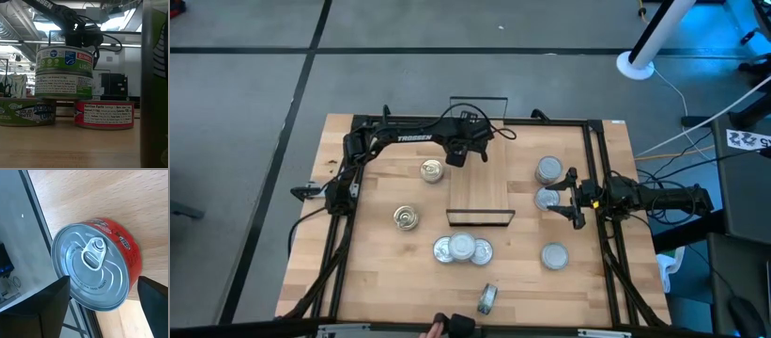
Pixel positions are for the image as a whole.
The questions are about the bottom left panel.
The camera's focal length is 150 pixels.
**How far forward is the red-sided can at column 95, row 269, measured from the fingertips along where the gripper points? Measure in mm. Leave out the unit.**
21

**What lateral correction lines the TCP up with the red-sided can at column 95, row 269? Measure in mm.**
7 left

